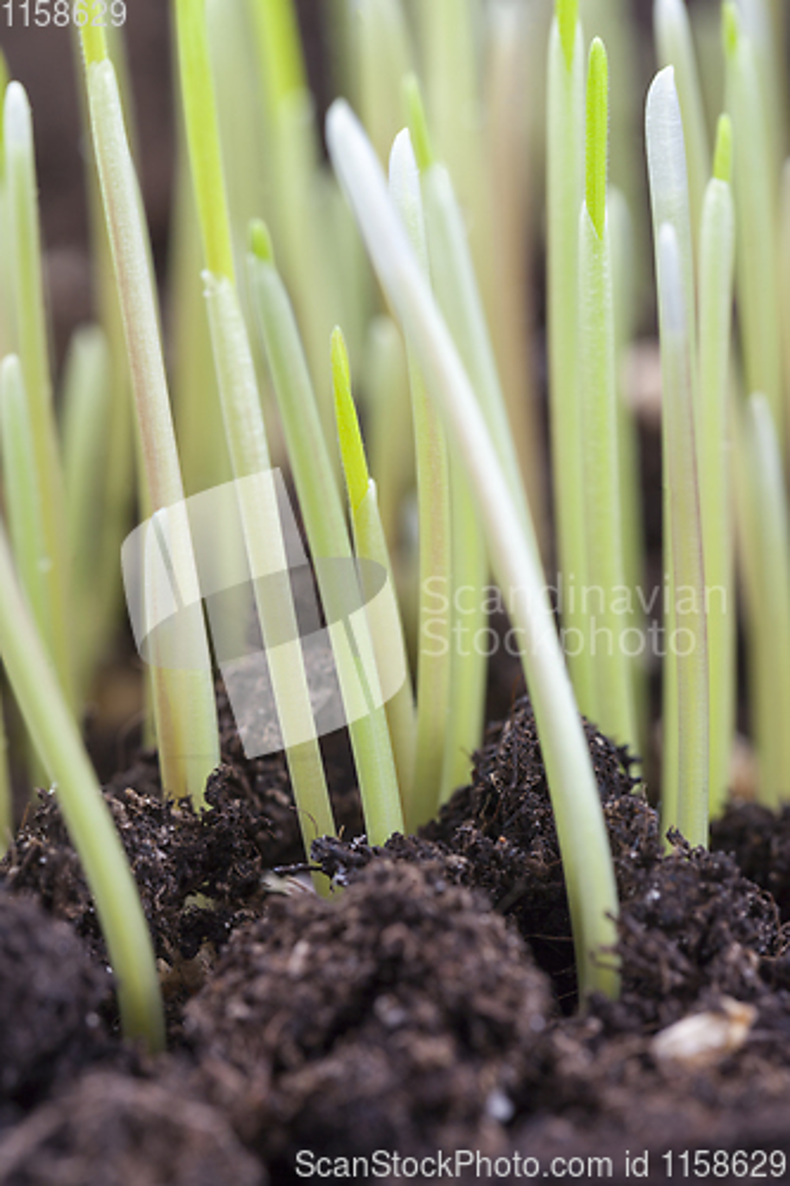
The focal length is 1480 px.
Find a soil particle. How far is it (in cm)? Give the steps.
Pixel: (371, 1016)
Opposite edges: (195, 1049), (542, 978)
Size in pixels = sqrt((542 - 195)**2 + (1049 - 978)**2) = 354 px
Physical size ~ 1.9 cm
Depth = focal length * physical size / size in pixels = 1480 * 1.9 / 354 = 7.9 cm
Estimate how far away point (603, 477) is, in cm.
10.4
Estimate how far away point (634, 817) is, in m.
0.094
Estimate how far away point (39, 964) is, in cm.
7.8
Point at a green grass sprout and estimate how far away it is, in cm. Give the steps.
Pixel: (506, 556)
Opposite edges: (342, 107), (613, 990)
Size in pixels = sqrt((613 - 342)**2 + (990 - 107)**2) = 924 px
Physical size ~ 5.0 cm
Depth = focal length * physical size / size in pixels = 1480 * 5.0 / 924 = 8.0 cm
